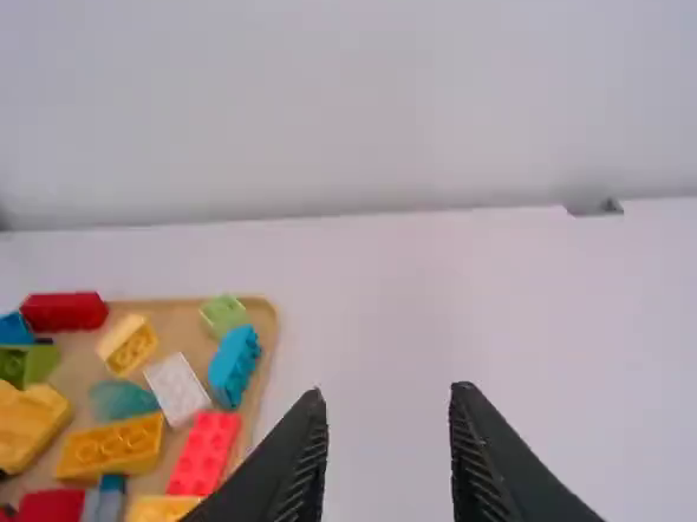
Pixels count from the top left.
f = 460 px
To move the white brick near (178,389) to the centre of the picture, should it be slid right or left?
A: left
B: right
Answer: B
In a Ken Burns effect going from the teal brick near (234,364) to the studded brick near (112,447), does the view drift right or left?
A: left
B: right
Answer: A
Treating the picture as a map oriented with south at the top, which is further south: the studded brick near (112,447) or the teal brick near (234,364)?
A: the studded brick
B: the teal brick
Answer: B
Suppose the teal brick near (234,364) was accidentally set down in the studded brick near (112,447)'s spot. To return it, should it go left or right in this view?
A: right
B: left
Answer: A
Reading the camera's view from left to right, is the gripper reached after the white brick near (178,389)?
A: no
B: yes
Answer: B
